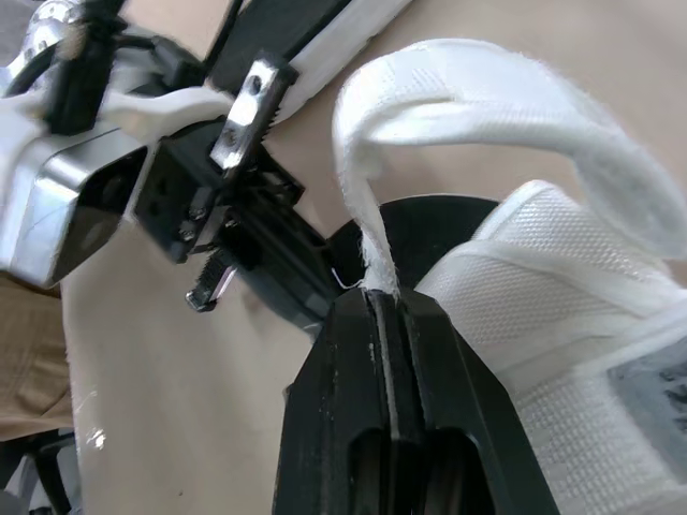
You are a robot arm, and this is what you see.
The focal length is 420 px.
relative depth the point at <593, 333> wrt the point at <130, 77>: -73 mm
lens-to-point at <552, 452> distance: 86 mm
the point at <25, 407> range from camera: 619 mm
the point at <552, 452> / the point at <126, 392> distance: 242 mm
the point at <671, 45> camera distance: 154 mm
